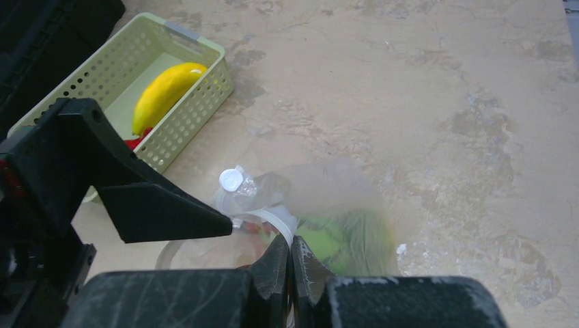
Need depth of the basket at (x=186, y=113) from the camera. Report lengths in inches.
17 in.
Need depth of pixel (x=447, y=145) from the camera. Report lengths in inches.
17 in.
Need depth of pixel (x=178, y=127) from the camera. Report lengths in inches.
17 in.
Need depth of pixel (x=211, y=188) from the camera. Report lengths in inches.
18 in.
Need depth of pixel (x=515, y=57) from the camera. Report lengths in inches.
19 in.
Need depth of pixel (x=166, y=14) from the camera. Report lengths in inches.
25 in.
